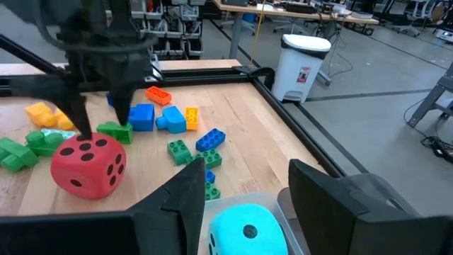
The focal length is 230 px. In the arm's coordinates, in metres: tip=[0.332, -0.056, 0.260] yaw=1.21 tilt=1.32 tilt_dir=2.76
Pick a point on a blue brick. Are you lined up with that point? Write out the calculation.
Blue brick: pixel (213, 139)
Spot straight below the gripper: below the image
Offset right in the image ≈ -0.021 m
Offset up in the image ≈ 0.304 m
Image right, in the arm's axes = (cos(yaw), sin(yaw)) = (cos(1.21), sin(1.21)) = (0.353, 0.936)
Image up, in the arm's axes = (-sin(yaw), cos(yaw)) = (-0.936, 0.353)
Move = offset right * image right + offset up * image up = -0.021 * (0.353, 0.936) + 0.304 * (-0.936, 0.353) = (-0.292, 0.088) m
Goal = tip + move = (0.332, -0.056) + (-0.292, 0.088) = (0.040, 0.032) m
Length of the move = sqrt((-0.292)^2 + 0.088^2) = 0.305 m
Lined up (within 0.02 m)? 0.305 >= 0.02, so no
